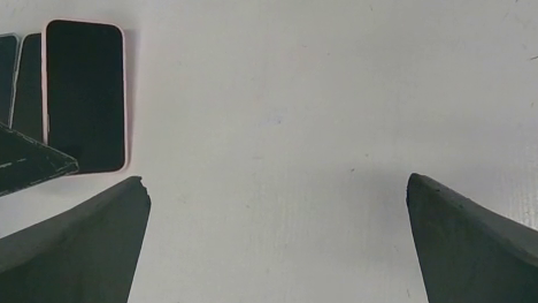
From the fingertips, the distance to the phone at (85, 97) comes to 353 mm.
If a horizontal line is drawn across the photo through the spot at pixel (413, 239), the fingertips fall above it.
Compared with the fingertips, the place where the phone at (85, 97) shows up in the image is higher.
